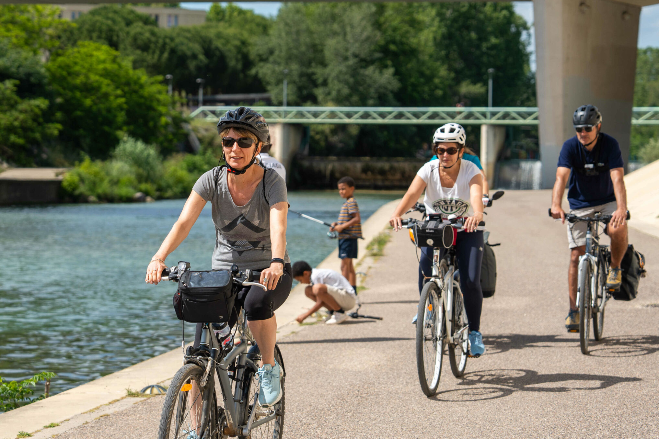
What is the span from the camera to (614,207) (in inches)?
315

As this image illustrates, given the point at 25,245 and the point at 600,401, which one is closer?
the point at 600,401

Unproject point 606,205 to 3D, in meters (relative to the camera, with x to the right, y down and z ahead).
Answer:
(2.35, -0.12, 8.01)

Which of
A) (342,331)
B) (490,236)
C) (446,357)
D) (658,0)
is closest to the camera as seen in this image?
(446,357)

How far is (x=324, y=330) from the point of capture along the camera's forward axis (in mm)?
9421

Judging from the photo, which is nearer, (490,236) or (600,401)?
(600,401)

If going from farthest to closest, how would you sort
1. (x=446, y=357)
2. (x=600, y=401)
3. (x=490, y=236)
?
(x=490, y=236) > (x=446, y=357) > (x=600, y=401)

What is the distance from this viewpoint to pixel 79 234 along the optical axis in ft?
91.2

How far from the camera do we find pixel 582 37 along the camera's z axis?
43300 millimetres

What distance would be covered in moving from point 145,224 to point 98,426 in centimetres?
2751

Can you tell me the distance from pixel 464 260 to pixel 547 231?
15.1 m

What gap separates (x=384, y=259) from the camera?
16434 millimetres

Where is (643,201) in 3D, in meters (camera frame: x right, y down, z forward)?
(8.66, -0.51, 25.95)

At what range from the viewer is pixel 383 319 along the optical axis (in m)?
10.0

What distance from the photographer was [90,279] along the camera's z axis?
1705 cm

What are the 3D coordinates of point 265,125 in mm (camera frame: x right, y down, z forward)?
(-297, -435, 4439)

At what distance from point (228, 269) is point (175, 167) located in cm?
5639

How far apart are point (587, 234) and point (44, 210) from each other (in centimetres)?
3590

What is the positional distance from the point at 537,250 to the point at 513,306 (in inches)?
266

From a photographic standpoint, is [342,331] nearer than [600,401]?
No

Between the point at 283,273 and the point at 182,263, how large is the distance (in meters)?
0.45

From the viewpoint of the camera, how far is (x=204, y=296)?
154 inches

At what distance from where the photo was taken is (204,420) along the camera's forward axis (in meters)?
4.03
